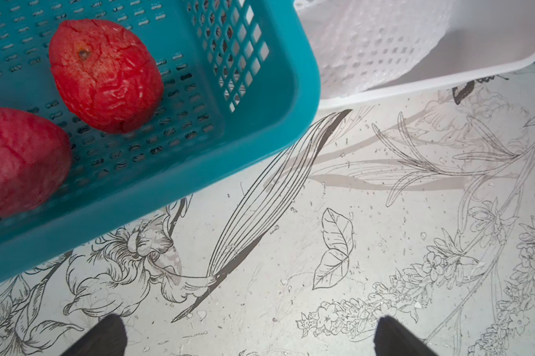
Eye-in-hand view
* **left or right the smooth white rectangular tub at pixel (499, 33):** Right.
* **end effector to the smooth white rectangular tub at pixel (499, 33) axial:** 19.5cm.
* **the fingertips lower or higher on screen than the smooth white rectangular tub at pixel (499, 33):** Lower.
